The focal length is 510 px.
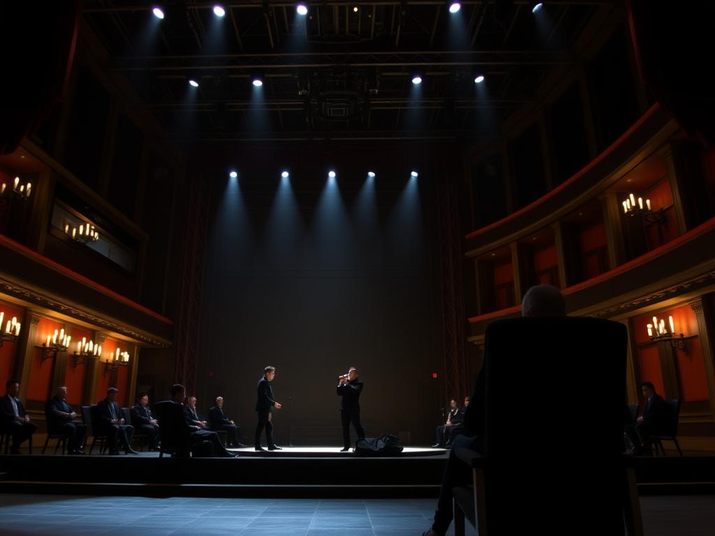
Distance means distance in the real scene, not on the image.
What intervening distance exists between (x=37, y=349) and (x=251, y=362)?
576cm

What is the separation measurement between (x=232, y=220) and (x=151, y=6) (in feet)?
23.2

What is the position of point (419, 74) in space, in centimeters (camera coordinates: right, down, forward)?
(148, -458, 1195)

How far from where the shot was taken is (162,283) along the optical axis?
13.9m

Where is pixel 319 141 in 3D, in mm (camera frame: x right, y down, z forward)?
(-1122, -3736, 14891)

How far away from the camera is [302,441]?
13.6m

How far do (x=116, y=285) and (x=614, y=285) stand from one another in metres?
11.2

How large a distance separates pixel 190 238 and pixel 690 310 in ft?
39.5

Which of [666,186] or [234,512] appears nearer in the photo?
[234,512]

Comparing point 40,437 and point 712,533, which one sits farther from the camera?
point 40,437

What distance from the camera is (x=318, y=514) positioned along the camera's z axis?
4059mm

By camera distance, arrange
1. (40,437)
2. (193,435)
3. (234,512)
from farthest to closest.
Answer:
(40,437)
(193,435)
(234,512)

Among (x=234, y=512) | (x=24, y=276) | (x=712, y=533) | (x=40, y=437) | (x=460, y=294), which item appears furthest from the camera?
(x=460, y=294)

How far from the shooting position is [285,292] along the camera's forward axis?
602 inches

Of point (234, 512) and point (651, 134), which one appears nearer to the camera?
point (234, 512)

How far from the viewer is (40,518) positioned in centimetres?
364

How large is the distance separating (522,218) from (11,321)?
36.3 feet

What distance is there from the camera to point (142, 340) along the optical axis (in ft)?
42.3

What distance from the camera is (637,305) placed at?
31.4 feet

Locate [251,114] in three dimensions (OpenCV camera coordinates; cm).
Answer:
(-298, -431, 1412)

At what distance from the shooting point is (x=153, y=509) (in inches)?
169

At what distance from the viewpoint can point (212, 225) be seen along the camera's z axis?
1531 centimetres

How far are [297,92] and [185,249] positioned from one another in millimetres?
5274
